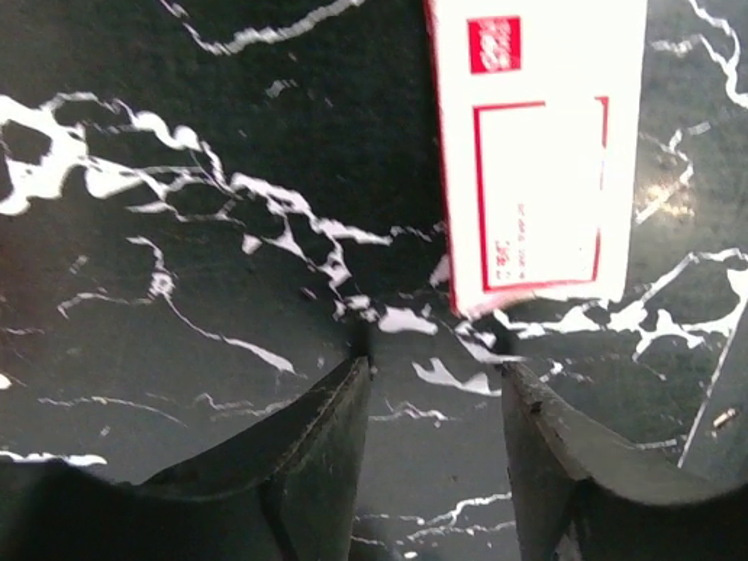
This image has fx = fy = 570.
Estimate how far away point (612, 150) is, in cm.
11.4
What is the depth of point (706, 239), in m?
0.137
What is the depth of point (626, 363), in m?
0.155
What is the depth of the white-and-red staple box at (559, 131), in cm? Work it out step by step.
True span ~ 4.0 cm
Endpoints: (438, 131), (637, 131)
Span in pixels = 637 - 438 = 199 px
Distance from the camera = focal length * true span / span in pixels = 570 * 4.0 / 199 = 11.5 cm
